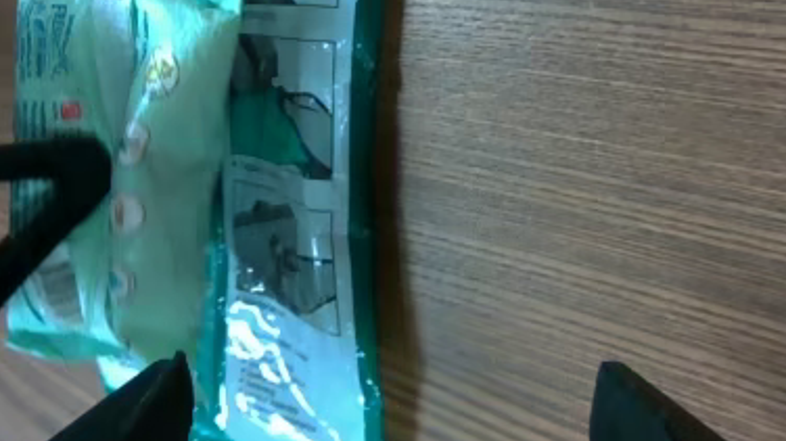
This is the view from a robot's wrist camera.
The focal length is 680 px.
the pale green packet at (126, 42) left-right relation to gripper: Left.
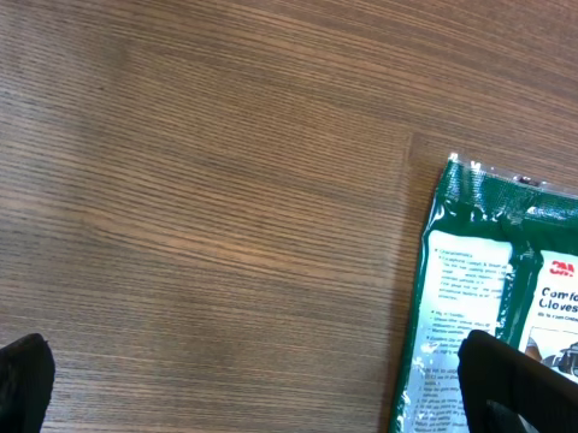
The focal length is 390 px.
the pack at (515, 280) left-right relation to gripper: Right.
